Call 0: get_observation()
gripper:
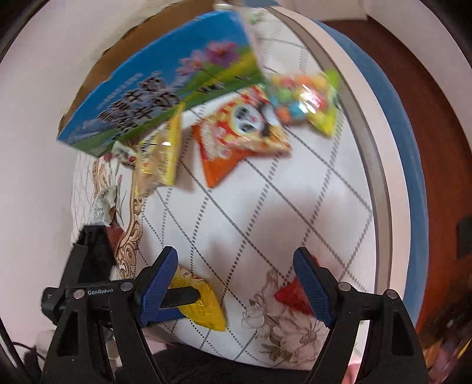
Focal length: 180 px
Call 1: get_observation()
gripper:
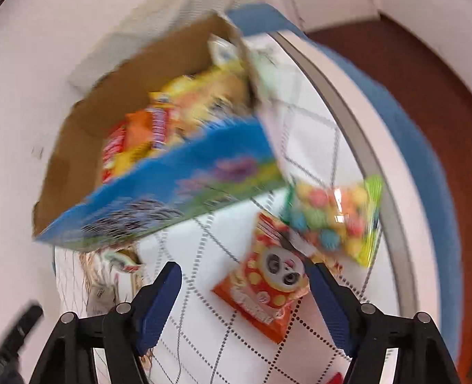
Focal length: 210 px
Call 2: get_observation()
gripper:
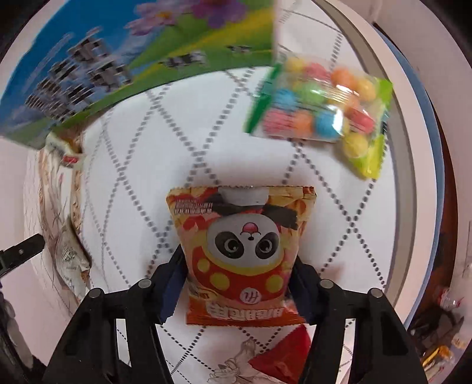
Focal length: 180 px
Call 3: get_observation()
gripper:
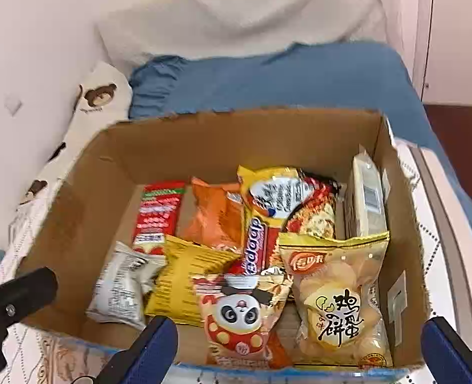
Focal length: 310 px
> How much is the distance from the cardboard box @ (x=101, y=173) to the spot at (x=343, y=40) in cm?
around 136.1 cm
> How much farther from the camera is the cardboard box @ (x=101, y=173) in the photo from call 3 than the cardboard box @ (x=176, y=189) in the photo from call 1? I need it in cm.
21.0 cm
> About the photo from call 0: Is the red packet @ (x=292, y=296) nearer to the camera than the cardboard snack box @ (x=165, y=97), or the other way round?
the red packet
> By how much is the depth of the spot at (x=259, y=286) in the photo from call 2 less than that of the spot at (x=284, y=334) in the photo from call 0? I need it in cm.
7.3 cm
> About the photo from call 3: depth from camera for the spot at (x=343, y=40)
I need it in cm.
around 131.1 cm
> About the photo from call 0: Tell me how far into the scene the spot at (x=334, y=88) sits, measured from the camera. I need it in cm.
around 13.4 cm
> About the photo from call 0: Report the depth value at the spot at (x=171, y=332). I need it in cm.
around 22.6 cm
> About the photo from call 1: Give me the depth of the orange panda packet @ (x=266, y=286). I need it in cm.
around 15.3 cm
